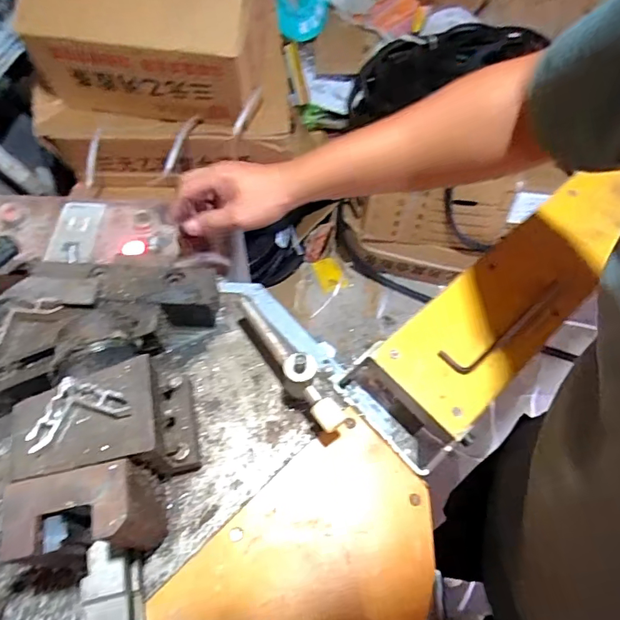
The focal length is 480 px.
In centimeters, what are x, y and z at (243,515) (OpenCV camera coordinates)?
(-6.1, 18.7, 43.6)

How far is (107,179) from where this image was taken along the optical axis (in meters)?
1.42

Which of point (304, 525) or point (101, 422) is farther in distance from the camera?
point (304, 525)

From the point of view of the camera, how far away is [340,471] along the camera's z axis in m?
0.46

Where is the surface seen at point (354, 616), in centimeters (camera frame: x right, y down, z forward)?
(3.8, 25.8, 40.3)

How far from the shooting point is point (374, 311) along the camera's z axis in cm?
165.1

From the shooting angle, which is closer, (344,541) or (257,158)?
(344,541)

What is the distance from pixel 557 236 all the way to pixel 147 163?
1.08 metres

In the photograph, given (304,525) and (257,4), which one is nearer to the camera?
(304,525)

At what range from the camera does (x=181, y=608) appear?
39.8cm

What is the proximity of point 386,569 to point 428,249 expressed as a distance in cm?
121.0

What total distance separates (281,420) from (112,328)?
183 mm

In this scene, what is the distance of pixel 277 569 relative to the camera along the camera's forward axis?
41.7 cm

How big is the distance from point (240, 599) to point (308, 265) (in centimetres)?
136.9

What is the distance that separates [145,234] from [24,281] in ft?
0.64

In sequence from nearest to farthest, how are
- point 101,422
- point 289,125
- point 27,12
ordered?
point 101,422, point 27,12, point 289,125

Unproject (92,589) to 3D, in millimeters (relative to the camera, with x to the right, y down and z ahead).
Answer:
(-159, 205, 351)

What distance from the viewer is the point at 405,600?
41.0 cm

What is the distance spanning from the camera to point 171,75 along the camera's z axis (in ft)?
3.67

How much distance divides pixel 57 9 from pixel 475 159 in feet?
3.73

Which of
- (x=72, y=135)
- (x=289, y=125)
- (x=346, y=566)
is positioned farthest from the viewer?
(x=289, y=125)

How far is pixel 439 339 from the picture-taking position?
0.53 m

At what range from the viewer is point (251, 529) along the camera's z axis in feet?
1.41
